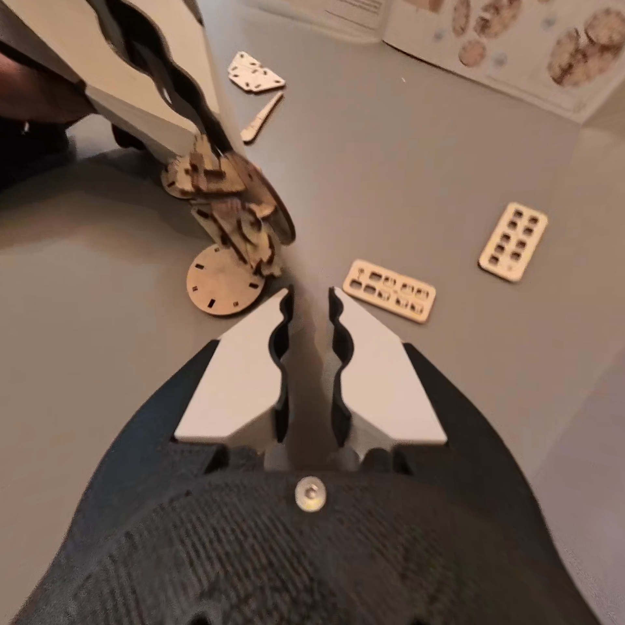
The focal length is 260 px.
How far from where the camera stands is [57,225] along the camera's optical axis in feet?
0.667

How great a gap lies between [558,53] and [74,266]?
37.2cm

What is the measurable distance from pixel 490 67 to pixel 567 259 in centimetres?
16.4

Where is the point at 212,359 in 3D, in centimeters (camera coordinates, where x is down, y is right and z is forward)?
(1.5, -3.3, 8.6)

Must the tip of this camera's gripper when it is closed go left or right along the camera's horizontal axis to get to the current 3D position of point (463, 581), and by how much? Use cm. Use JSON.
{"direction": "right", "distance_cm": 2.3}

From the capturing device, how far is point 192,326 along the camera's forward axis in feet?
0.555

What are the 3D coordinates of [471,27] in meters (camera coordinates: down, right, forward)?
(-0.215, 0.120, 0.198)

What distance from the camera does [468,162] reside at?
7.52 inches

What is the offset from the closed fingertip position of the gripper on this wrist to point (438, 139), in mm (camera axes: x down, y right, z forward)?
(-118, 96, 47)

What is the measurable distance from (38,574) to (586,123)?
0.441m

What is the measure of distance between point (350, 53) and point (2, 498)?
407 mm

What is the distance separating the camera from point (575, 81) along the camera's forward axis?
0.183m

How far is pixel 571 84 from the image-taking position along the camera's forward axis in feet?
0.607

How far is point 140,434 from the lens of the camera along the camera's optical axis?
0.209 feet

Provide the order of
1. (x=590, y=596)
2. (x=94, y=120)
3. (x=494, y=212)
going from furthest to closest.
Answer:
(x=94, y=120) → (x=494, y=212) → (x=590, y=596)

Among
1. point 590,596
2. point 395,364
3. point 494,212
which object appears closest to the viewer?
point 395,364

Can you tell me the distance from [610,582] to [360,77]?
352mm

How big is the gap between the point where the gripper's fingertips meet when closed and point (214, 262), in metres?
0.075

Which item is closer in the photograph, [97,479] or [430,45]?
[97,479]

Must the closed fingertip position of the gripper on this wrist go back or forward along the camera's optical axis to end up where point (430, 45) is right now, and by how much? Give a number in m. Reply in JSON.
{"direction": "forward", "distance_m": 0.064}

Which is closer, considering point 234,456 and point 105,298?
point 234,456

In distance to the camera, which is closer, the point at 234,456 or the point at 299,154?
the point at 234,456

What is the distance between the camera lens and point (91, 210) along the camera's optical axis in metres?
0.205

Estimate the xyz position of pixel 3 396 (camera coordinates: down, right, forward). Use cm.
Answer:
(5.3, -19.4, 16.4)

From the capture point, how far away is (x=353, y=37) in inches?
9.58

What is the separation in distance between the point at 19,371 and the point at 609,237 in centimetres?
38.4

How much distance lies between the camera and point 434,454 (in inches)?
2.38
